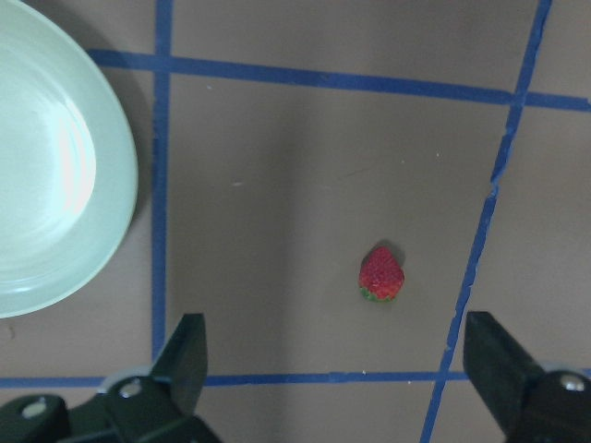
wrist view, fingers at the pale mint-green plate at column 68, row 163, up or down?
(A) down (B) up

B

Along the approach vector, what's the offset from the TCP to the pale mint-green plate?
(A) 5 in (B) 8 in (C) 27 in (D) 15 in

A

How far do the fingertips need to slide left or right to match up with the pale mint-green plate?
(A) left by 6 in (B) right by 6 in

A

